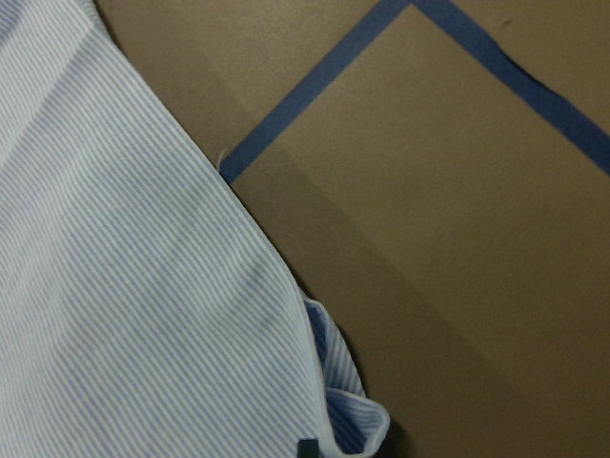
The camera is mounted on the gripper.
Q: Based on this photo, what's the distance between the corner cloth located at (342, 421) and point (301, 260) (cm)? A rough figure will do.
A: 6 cm
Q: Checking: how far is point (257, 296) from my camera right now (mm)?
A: 171 mm
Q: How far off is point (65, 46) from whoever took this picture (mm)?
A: 198 mm
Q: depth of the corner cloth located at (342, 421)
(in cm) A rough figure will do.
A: 16 cm
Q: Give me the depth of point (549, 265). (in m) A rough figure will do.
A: 0.15 m
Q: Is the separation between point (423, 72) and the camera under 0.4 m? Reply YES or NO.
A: YES
